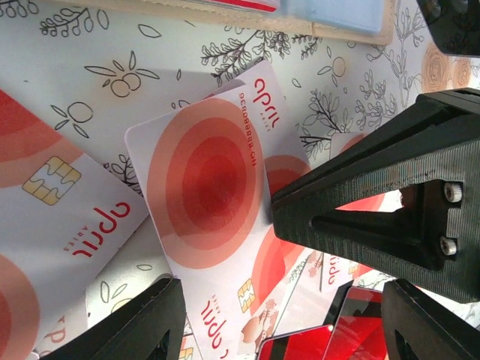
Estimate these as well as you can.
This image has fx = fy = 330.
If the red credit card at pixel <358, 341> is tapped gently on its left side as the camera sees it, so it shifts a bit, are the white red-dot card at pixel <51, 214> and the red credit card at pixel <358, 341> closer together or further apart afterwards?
further apart
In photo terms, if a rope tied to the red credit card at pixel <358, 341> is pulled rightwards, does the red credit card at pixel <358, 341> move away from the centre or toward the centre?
away from the centre
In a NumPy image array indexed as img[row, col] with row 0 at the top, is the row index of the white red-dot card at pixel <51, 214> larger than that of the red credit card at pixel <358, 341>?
no
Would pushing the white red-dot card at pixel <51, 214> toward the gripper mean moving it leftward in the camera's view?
no
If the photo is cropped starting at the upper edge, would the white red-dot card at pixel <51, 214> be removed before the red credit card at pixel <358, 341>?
yes
